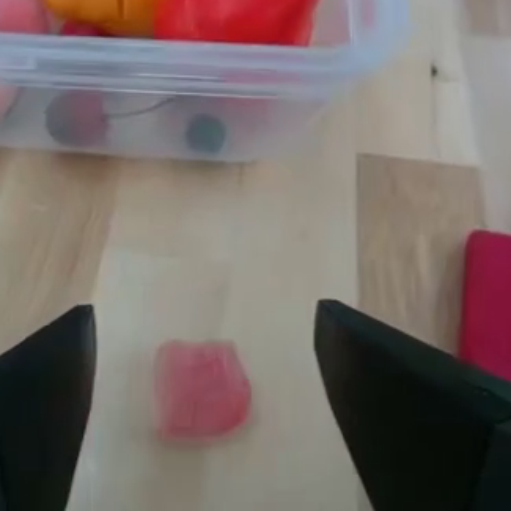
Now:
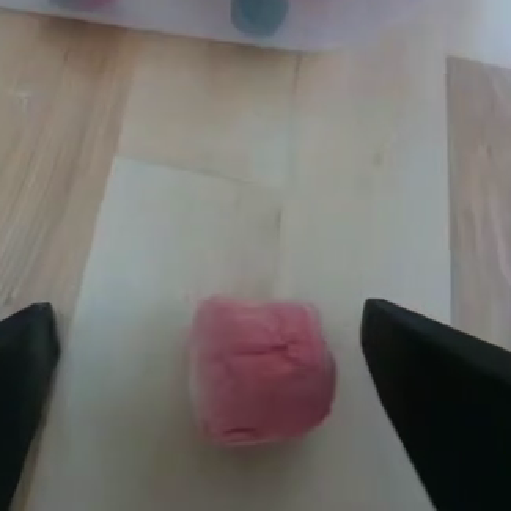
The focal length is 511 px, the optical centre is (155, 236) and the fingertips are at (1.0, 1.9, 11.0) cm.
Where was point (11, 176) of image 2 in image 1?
[33, 266]
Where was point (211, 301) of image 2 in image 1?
[170, 342]
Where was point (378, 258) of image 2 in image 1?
[296, 307]
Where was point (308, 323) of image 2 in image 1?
[229, 354]
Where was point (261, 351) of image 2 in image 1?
[199, 375]
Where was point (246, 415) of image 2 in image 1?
[188, 419]
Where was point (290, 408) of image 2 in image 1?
[217, 414]
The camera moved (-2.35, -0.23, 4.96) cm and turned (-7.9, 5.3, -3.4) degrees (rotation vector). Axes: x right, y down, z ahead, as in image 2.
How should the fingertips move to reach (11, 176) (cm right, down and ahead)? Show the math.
Match in image 1: (33, 266)
Lens distortion: small
With the camera's turn undone = (33, 266) rotated by (7.9, -5.3, 3.4) degrees = (-18, 186)
Shift in x = -18 - 11 = -29 px
Pixels from centre = -18 - 155 = -173 px
Depth = (focal length × move right - pixels from centre × move ahead) / shift = (511 × (-2.35) - (-173) × 4.96) / (-29) = (-1200.85 - (-858.08)) / (-29) = -342.77 / (-29) = 11.8 cm
Right of the camera = (x - centre x) × depth / focal length = (11 - 155) × 11.8 / 511 = -3.3 cm
Down from the camera = (y - centre y) × depth / focal length = (176 - 236) × 11.8 / 511 = -1.4 cm
From the fingertips = (right, down, depth) - fingertips = (-3.3, -1.4, 11.8) - (1.0, 1.9, 11.0) = (-4.3, -3.3, 0.8) cm
Would closing now pinch that exact spot? no
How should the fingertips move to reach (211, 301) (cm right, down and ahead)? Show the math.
Match in image 1: (170, 342)
Lens distortion: small
With the camera's turn undone = (170, 342) rotated by (7.9, -5.3, 3.4) degrees = (119, 270)
Shift in x = 119 - 211 = -92 px
Pixels from centre = 119 - 155 = -36 px
Depth = (focal length × move right - pixels from centre × move ahead) / shift = (511 × (-2.35) - (-36) × 4.96) / (-92) = (-1200.85 - (-178.56)) / (-92) = -1022.29 / (-92) = 11.1 cm
Right of the camera = (x - centre x) × depth / focal length = (211 - 155) × 11.1 / 511 = 1.2 cm
Down from the camera = (y - centre y) × depth / focal length = (301 - 236) × 11.1 / 511 = 1.4 cm
From the fingertips = (right, down, depth) - fingertips = (1.2, 1.4, 11.1) - (1.0, 1.9, 11.0) = (0.2, -0.5, 0.1) cm
Would closing now pinch that exact spot? yes
